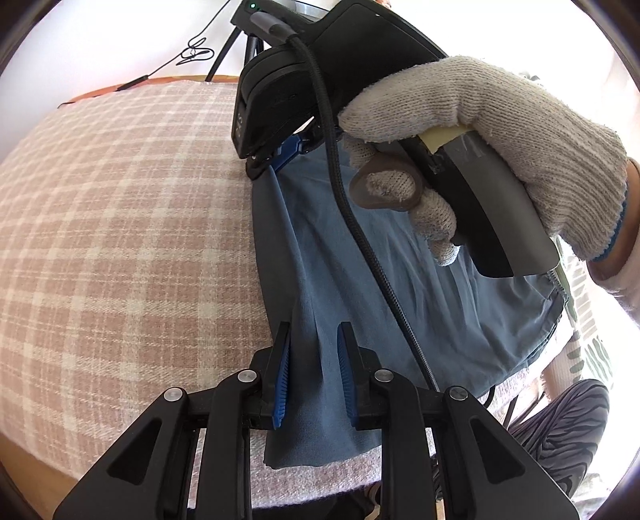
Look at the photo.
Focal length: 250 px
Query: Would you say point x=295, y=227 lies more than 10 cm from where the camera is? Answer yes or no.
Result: Yes.
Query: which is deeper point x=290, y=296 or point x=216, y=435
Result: Point x=290, y=296.
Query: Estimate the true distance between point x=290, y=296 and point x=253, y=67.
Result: Approx. 11.4 cm.
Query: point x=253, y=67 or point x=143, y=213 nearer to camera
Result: Point x=253, y=67.
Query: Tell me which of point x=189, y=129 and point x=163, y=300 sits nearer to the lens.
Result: Point x=163, y=300.
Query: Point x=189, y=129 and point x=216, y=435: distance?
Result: Approx. 30.0 cm.
